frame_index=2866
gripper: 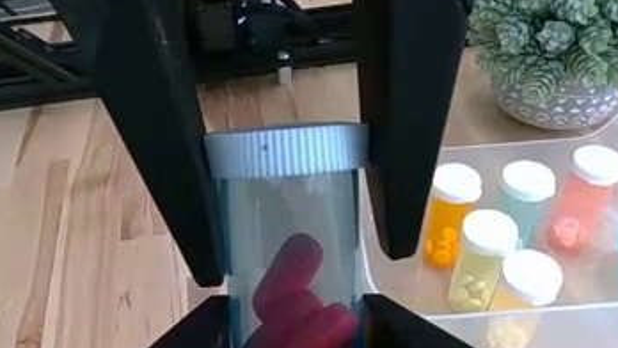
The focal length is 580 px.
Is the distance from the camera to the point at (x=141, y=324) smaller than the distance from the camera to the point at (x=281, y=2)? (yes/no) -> Yes
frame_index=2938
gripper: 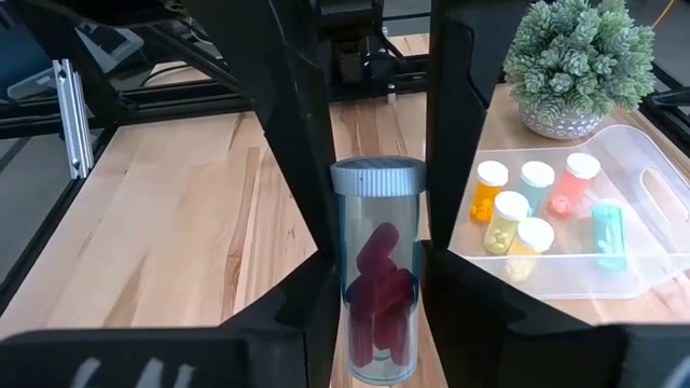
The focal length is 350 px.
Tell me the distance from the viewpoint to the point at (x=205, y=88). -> I'd say 52.6 cm.
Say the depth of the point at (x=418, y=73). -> It's roughly 51.2 cm from the lens.
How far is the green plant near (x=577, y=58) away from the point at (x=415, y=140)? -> Just about 18.5 cm.
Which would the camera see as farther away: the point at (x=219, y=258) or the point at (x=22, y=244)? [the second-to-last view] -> Looks like the point at (x=22, y=244).
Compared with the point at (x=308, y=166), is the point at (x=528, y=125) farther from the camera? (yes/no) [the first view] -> Yes
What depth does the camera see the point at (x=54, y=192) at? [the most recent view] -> I'd estimate 42.8 cm.
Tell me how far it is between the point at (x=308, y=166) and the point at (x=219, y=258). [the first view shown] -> Just about 2.3 cm.
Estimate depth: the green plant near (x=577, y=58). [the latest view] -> The green plant near (x=577, y=58) sits about 32.5 cm away.
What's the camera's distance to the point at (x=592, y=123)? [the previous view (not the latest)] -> The camera is 43.4 cm from the point at (x=592, y=123).
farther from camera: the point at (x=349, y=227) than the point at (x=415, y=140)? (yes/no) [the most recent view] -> No
